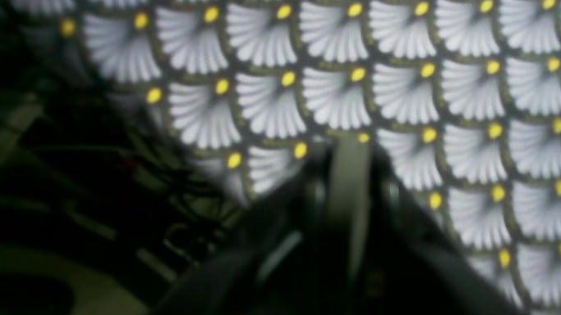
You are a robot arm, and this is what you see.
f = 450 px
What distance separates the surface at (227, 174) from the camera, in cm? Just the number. 18
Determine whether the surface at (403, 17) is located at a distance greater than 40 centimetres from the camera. no
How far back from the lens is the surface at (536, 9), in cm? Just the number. 18
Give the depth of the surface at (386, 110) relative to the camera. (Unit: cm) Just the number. 18
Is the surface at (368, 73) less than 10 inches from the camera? yes
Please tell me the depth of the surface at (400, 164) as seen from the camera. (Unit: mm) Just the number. 178
